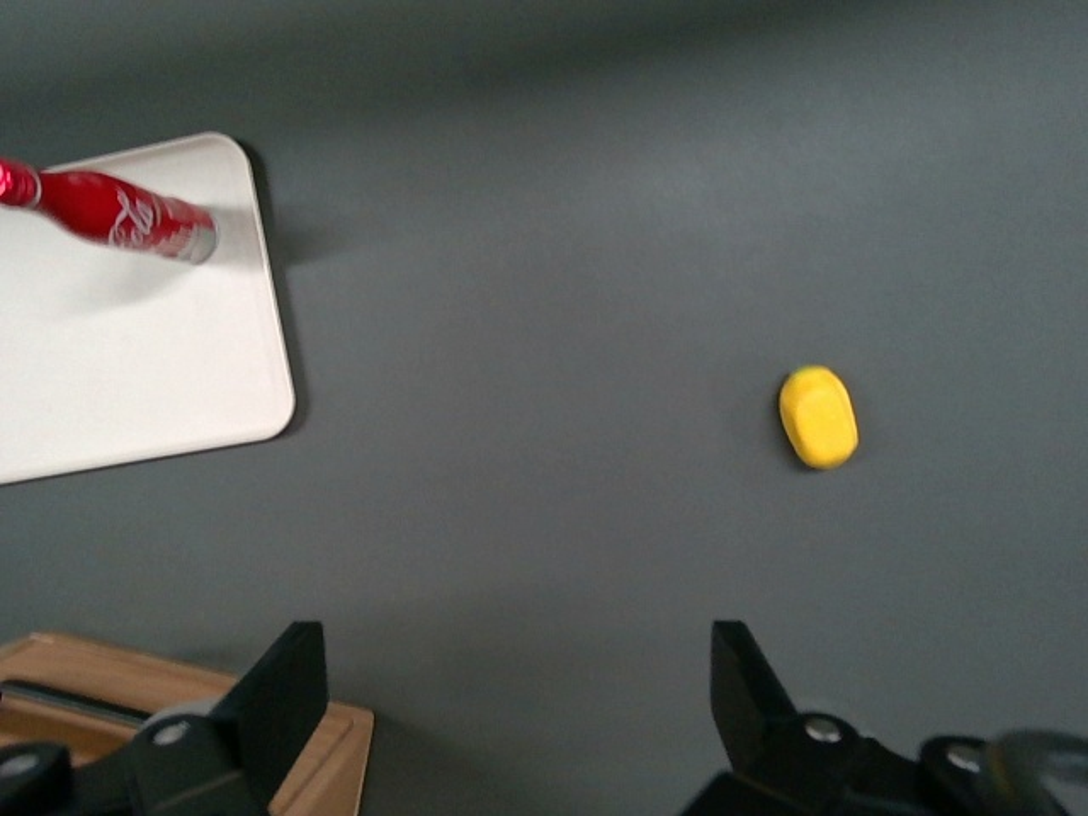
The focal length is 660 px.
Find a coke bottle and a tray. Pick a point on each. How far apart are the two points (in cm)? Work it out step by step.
Coke bottle: at (116, 213), depth ≈ 46.2 cm
Tray: at (138, 368), depth ≈ 58.6 cm
Gap in the image plane ≈ 12.0 cm
Depth gap = 58.6 − 46.2 = 12.4 cm
Straight-line distance = √(gap in the image plane² + depth gap²) = √(12.0² + 12.4²) = 17.3 cm
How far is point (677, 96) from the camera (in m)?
0.539
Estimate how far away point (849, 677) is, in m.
0.572
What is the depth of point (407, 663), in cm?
59.8
